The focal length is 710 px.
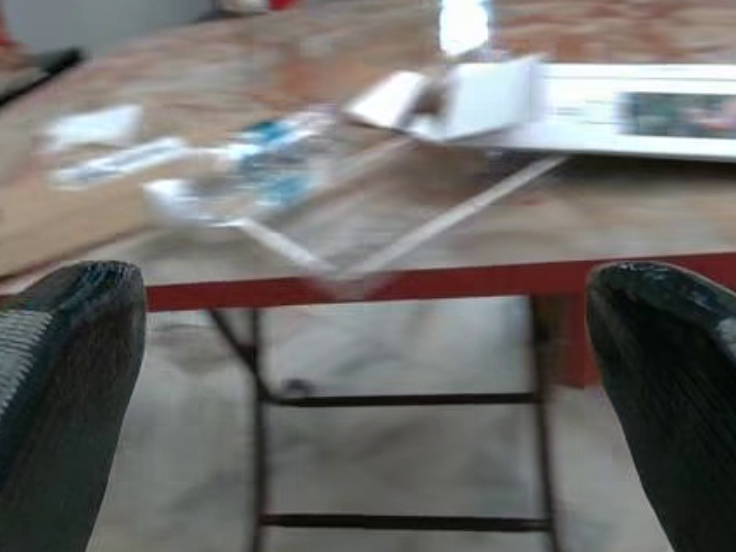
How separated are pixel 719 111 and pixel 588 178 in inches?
2.99

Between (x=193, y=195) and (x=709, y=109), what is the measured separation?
0.291 metres

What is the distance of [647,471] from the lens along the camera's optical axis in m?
0.092

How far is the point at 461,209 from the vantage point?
39.0 cm

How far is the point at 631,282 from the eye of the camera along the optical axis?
3.62 inches

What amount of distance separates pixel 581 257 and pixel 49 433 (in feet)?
0.992

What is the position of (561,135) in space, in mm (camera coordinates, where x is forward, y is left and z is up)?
(394, -107, 79)

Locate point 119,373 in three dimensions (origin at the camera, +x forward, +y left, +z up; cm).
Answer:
(9.0, 3.3, -1.3)

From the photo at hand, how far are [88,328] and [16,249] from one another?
38.2 centimetres

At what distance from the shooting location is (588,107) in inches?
15.90

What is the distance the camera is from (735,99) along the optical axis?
1.296ft

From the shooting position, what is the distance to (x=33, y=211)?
453 millimetres

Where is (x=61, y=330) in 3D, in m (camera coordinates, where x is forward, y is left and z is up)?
(0.070, 0.032, -0.006)

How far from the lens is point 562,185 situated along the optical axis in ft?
1.332

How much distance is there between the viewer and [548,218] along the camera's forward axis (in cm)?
37.4

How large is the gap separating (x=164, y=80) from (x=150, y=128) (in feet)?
0.657

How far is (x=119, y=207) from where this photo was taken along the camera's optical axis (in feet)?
1.444

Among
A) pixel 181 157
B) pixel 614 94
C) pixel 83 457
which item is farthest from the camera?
pixel 181 157

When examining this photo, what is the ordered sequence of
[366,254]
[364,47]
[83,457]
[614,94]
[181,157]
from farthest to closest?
[364,47] > [181,157] > [614,94] > [366,254] > [83,457]

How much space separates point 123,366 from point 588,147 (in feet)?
1.125

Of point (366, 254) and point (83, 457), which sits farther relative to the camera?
point (366, 254)

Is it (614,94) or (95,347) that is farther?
(614,94)

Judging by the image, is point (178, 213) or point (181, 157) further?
point (181, 157)
